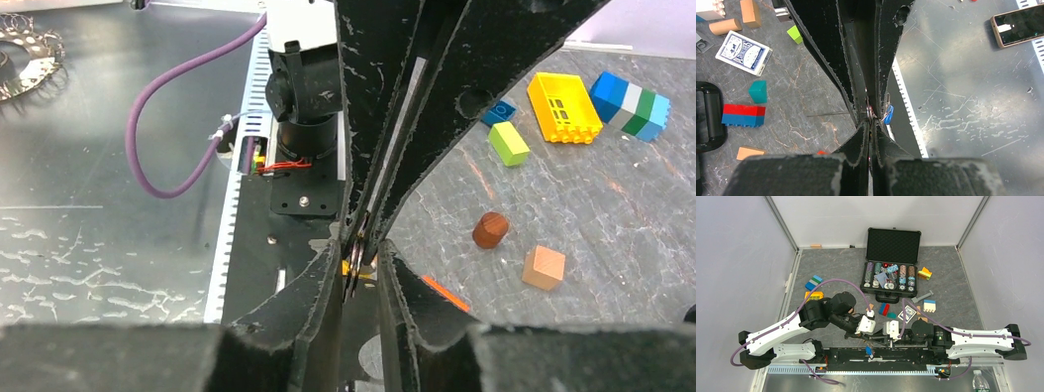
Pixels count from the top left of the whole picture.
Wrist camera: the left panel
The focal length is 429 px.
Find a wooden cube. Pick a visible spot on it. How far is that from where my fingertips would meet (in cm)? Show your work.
Where the fingertips would meet: at (359, 246), depth ≈ 15.0 cm
Wooden cube: at (543, 267), depth ≈ 41.7 cm
Forward = object depth - fingertip depth = 41.7 - 15.0 = 26.7 cm
Right of the fingertips ≈ 17.7 cm
Down from the fingertips ≈ 5.0 cm
Distance = √(forward² + right² + down²) = √(26.7² + 17.7² + 5.0²) = 32.4 cm
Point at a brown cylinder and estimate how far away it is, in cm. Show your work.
Location: (489, 229)
Edges: (478, 246), (501, 214)
Size in pixels = √((501 - 478)² + (246 - 214)²) = 39 px
True size ≈ 4.1 cm
Distance = focal length × true size / size in pixels = 429 × 4.1 / 39 = 45.1 cm
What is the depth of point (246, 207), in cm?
44.4
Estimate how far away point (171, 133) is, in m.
0.490
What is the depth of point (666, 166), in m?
0.557
